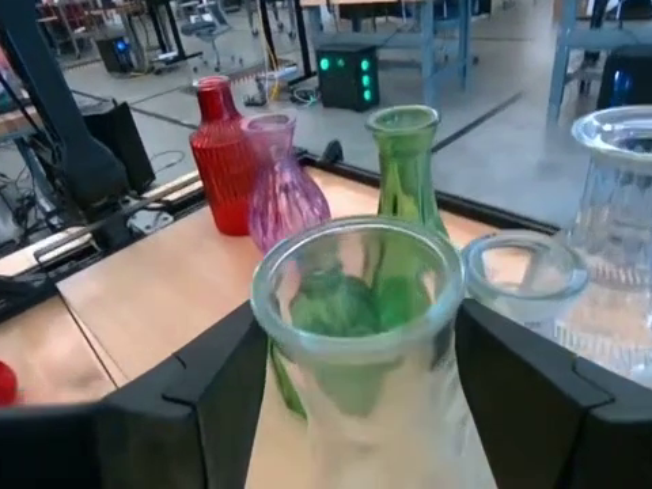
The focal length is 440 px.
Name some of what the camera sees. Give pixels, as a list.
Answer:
- clear vase (356,326)

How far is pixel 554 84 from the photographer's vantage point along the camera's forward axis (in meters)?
2.843

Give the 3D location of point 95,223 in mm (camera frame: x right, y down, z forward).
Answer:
(-340, -31, 642)

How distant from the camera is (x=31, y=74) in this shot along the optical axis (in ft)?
1.653

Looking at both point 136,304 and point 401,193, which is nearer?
point 401,193

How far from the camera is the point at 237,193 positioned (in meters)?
0.373

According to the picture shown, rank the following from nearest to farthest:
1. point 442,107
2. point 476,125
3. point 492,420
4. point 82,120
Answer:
point 492,420
point 82,120
point 476,125
point 442,107

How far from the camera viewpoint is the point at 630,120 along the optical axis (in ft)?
0.543

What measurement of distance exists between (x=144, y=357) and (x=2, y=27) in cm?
42.5

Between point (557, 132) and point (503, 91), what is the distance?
845mm

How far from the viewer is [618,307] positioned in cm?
17.1

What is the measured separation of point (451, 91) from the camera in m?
3.566

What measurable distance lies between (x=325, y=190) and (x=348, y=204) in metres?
0.068

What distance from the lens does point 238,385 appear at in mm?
62

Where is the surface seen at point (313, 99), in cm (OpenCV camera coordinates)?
(-11.9, -132.7, 400.8)

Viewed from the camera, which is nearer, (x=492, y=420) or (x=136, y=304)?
(x=492, y=420)

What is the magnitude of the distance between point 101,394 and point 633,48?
9.543 feet

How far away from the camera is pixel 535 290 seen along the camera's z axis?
13.8 cm
